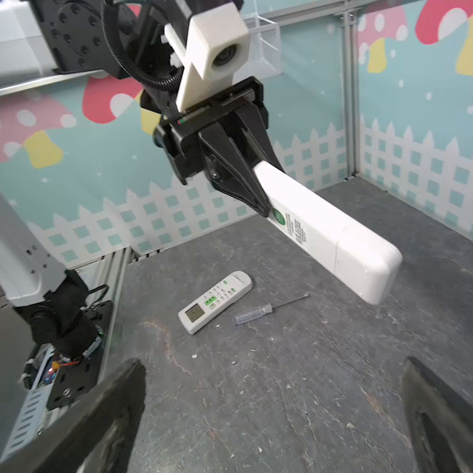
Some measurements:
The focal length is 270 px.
If the image were cropped to keep only x < width / 2, would the part of the closed battery cover near (362, 266) be cut out?
Answer: yes
To tow the closed battery cover near (362, 266) further from the centre of the photo, which side of it should the rope be tied to, right or left?
Answer: right
